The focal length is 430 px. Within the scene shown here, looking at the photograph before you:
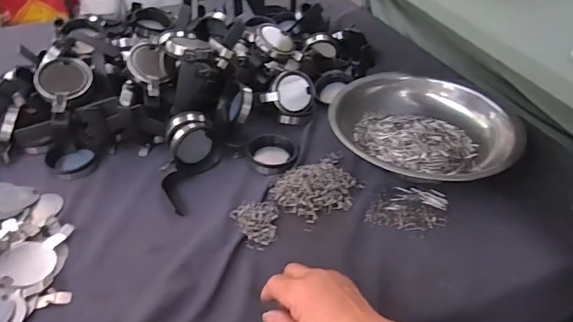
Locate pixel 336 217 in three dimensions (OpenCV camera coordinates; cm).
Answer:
(6.2, 7.2, 53.7)

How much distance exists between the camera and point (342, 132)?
1.971ft

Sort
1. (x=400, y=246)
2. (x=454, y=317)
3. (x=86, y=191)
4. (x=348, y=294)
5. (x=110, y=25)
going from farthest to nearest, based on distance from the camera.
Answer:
(x=110, y=25) > (x=86, y=191) > (x=400, y=246) > (x=454, y=317) > (x=348, y=294)

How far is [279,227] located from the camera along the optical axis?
52.5cm

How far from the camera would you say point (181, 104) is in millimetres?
621

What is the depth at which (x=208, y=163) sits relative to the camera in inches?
23.78

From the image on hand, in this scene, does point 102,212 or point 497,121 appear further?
point 497,121

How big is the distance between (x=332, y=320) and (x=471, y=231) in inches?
10.14

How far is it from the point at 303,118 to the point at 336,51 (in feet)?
0.650

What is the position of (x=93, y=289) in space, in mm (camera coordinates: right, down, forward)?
(-209, 140, 466)

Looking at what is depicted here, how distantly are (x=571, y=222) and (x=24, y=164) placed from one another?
2.452 feet

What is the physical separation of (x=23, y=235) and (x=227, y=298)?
0.260m

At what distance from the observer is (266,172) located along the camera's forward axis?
1.997 feet

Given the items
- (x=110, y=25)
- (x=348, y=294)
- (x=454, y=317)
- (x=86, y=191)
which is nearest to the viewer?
(x=348, y=294)

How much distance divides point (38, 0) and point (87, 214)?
1965 mm

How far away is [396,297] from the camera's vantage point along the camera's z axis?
455 mm

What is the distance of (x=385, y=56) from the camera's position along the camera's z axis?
0.926 m

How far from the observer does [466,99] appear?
62.9 cm

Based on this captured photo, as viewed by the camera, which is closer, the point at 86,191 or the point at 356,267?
the point at 356,267

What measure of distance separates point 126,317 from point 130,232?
11.5 centimetres

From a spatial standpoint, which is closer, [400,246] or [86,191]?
[400,246]

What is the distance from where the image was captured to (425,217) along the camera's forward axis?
1.753 feet

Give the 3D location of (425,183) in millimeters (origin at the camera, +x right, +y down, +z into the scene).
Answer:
(187, 30, 577)
